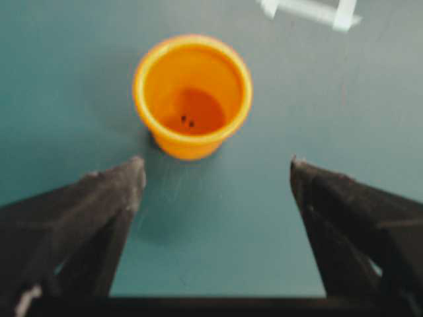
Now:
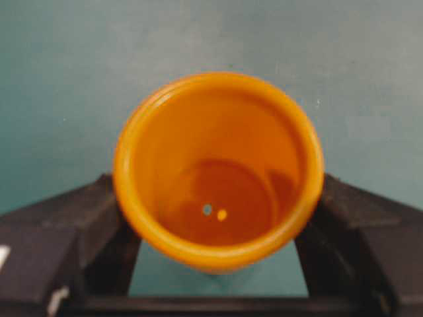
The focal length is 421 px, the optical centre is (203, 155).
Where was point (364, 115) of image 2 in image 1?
out of view
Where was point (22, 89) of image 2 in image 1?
out of view
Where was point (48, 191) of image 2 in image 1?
out of view
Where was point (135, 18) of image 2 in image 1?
out of view
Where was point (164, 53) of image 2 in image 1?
out of view
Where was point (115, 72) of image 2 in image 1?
out of view
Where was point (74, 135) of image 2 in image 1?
out of view
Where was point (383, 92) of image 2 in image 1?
out of view
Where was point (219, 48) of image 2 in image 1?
out of view
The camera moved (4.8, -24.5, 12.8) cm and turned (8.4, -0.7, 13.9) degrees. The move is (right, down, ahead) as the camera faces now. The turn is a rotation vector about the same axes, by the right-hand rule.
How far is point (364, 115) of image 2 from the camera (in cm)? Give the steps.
Same point in image 1: out of view, so can't triangulate
Depth by eye ~ 28.9 cm
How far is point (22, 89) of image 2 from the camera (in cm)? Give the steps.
Same point in image 1: out of view, so can't triangulate
Depth by eye ~ 29.8 cm
